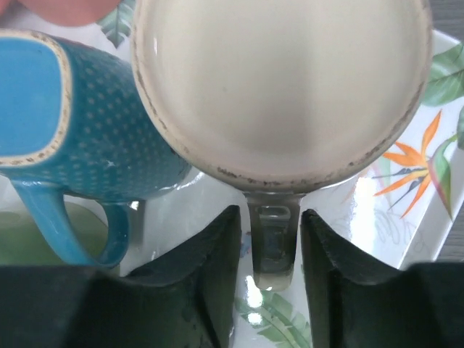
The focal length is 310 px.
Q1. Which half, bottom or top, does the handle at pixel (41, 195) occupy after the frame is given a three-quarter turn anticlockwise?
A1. top

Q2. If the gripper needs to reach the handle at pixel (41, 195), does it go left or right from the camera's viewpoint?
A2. left

